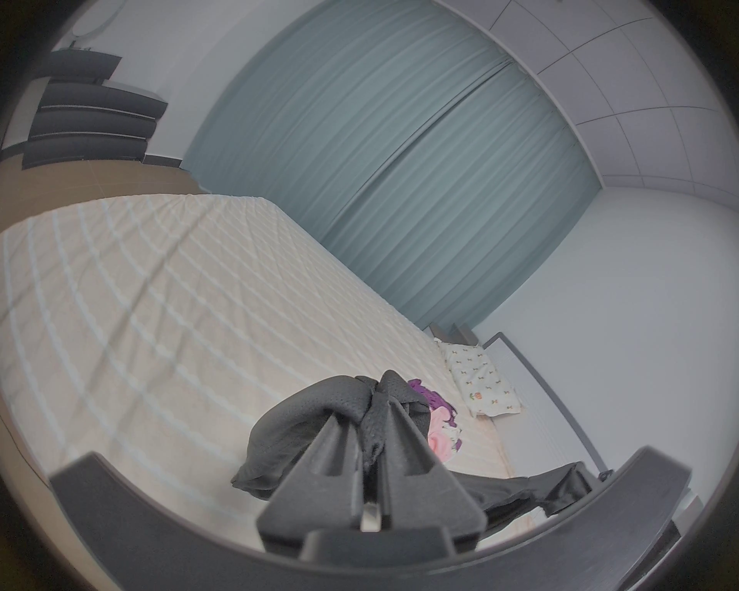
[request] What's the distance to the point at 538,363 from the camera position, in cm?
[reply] about 107.0 cm
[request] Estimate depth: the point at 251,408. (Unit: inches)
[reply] about 11.8 in
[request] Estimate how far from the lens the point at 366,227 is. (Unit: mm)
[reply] about 1539 mm
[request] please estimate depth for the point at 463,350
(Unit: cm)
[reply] about 144.2 cm
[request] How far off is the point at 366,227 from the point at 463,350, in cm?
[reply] about 122.8 cm
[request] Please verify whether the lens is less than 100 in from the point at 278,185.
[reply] yes
